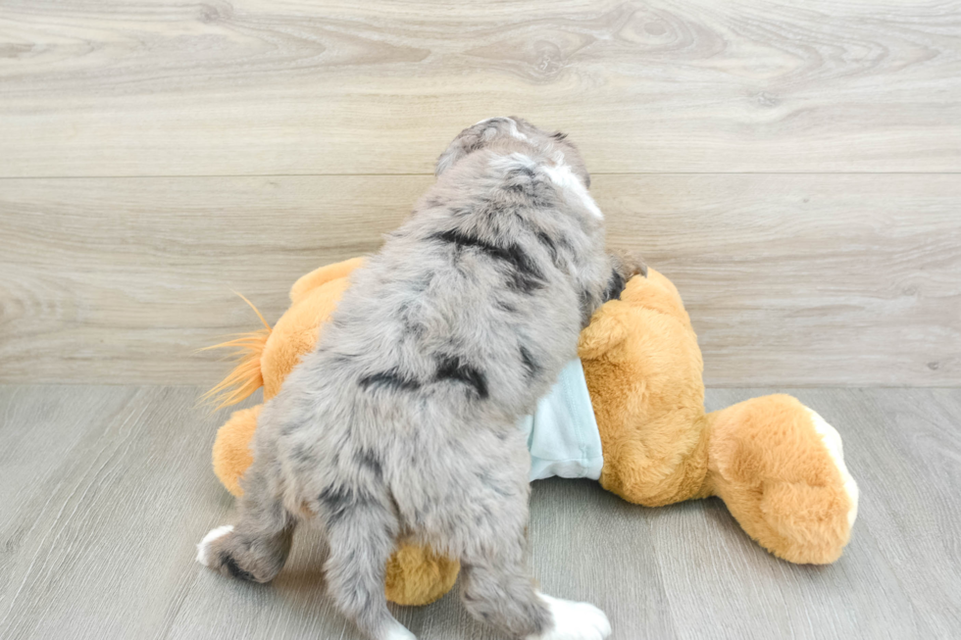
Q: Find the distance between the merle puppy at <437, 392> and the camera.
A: 575 mm
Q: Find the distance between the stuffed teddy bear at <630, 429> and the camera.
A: 715 mm
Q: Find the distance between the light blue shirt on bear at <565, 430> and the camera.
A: 702 mm
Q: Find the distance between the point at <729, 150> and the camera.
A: 827 mm
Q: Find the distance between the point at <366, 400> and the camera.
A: 573 mm
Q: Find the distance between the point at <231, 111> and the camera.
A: 827 mm
